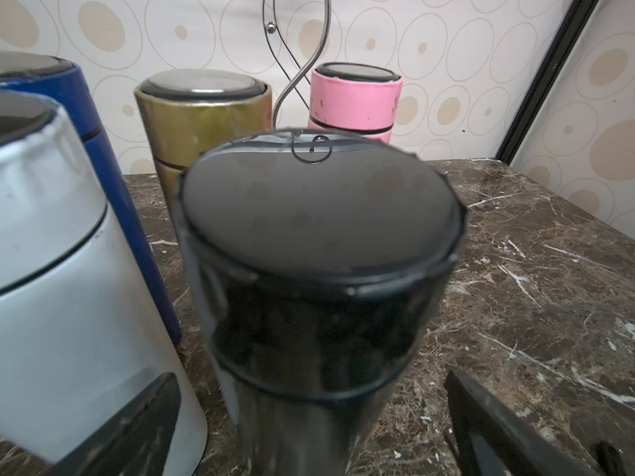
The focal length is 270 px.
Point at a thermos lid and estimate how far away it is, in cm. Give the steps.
Pixel: (353, 71)
Endpoints: (316, 68), (399, 75)
Size in pixels = sqrt((399 - 316)^2 + (75 - 68)^2) = 83 px
Physical size ≈ 5.6 cm
Depth = focal length * physical size / size in pixels = 270 * 5.6 / 83 = 18.2 cm
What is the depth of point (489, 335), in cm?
29.2
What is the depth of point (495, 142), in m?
0.700
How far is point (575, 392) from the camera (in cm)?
25.2
